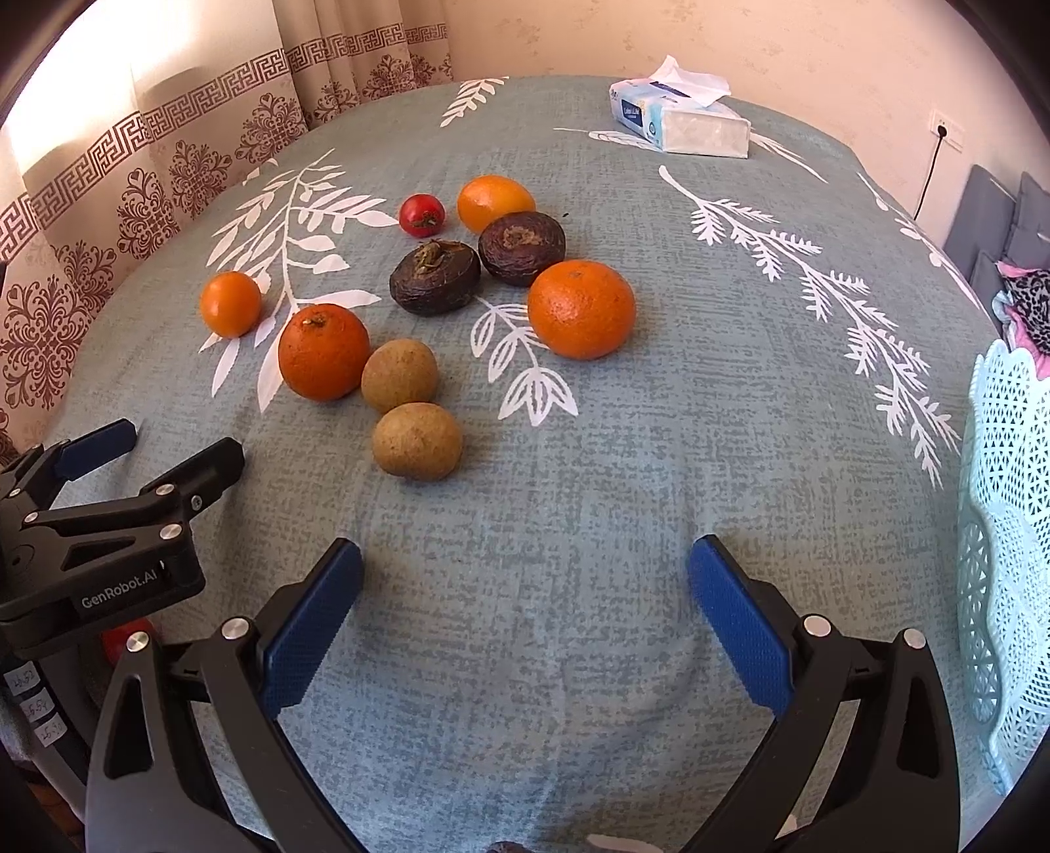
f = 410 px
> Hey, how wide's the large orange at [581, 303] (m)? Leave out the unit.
0.038
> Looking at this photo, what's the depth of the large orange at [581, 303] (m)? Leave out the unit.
0.130
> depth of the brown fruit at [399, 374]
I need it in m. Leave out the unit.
0.128
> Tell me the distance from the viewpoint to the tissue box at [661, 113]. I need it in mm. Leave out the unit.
235
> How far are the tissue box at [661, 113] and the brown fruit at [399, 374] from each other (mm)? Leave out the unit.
301
